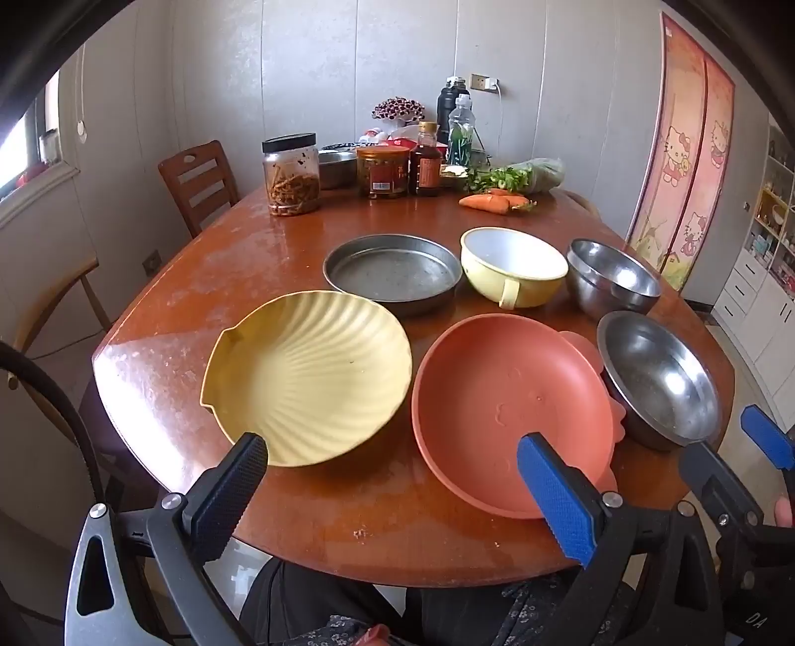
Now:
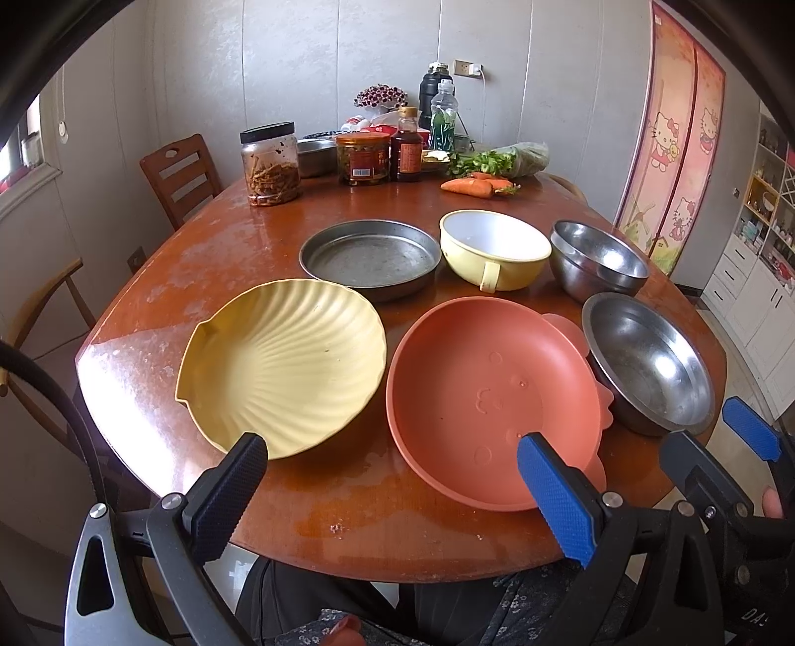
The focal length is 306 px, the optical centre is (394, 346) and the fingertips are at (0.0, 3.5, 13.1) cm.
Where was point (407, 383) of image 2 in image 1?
[431, 396]
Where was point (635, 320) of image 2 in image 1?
[647, 338]
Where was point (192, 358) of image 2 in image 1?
[216, 364]
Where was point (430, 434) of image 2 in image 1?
[453, 445]
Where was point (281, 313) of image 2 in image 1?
[307, 323]
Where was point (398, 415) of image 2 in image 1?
[423, 427]
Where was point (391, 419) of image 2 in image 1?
[417, 430]
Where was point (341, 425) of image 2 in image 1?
[368, 435]
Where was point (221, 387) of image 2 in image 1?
[247, 394]
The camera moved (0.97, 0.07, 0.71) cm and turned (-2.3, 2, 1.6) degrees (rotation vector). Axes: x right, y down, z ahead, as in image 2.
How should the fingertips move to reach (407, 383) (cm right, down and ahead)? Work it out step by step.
Match in image 1: (431, 396)
Lens distortion: too large to triangulate
Estimated depth: about 17.9 cm
Right of the camera = (x - centre x) * depth / focal length = (407 - 394) * 17.9 / 306 = 0.8 cm
Down from the camera = (y - centre y) * depth / focal length = (383 - 346) * 17.9 / 306 = 2.2 cm
From the fingertips = (right, down, depth) - fingertips = (0.8, 2.2, 17.9) - (0.0, 3.5, 13.1) = (0.8, -1.3, 4.8) cm
Between the fingers? no
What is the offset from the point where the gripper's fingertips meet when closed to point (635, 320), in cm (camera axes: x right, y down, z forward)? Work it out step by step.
Match in image 1: (647, 338)
Lens distortion: too large to triangulate
Estimated depth: about 21.6 cm
Right of the camera: about 22.3 cm
Down from the camera: about -2.4 cm
From the fingertips = (right, down, depth) - fingertips = (22.3, -2.4, 21.6) - (0.0, 3.5, 13.1) = (22.3, -5.9, 8.5) cm
Between the fingers? no
